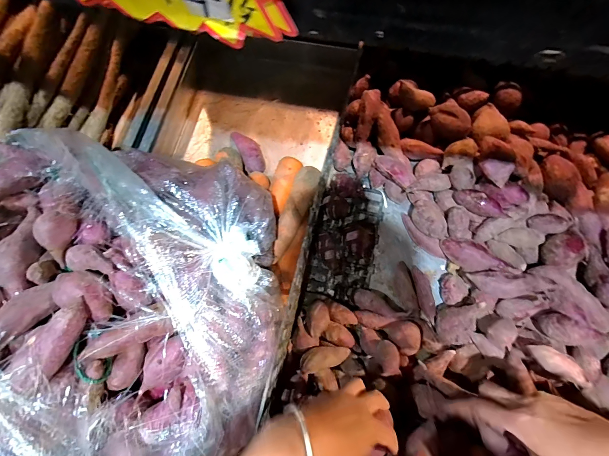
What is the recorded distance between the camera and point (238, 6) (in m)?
0.184

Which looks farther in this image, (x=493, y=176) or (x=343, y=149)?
(x=343, y=149)

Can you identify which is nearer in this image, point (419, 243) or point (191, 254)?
point (191, 254)

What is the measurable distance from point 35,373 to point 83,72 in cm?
54.7

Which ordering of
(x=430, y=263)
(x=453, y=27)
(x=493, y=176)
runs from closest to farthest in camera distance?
(x=453, y=27) → (x=493, y=176) → (x=430, y=263)

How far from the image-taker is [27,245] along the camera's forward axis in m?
0.384

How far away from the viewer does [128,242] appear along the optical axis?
1.129 feet

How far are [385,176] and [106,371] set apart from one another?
47.7 cm

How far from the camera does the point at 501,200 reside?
0.485 m

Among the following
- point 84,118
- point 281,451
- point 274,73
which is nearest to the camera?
point 281,451

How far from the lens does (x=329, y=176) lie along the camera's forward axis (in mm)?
564

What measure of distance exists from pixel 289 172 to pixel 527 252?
1.342 feet

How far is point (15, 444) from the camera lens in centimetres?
30.8

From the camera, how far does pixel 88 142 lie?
0.431 meters

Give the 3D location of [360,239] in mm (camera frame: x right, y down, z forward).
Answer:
(90, 18, 497)

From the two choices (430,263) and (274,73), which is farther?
(274,73)

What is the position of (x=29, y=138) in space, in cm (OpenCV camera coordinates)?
(-41.0, -13.3, 45.9)

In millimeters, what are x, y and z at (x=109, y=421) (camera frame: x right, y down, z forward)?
(-207, 207, 328)

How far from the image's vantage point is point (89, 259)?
33.8 centimetres

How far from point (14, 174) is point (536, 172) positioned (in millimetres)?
763

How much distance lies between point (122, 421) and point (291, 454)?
0.709 ft

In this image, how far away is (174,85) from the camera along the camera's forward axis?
1.928 feet

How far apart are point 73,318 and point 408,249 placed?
1.570 ft
